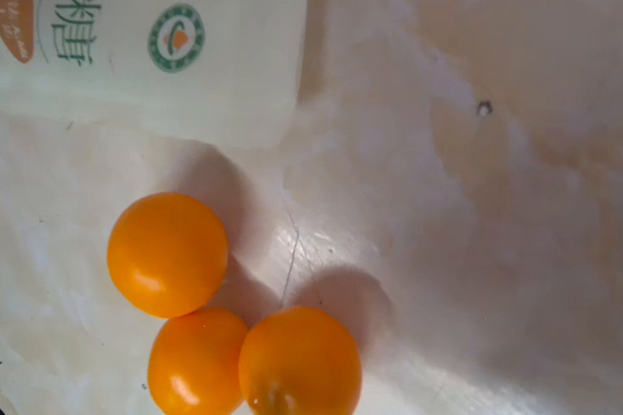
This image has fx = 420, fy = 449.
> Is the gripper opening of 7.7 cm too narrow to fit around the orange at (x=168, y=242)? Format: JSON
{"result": false}
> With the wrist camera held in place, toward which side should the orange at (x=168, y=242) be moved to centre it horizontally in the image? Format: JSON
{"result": "right"}
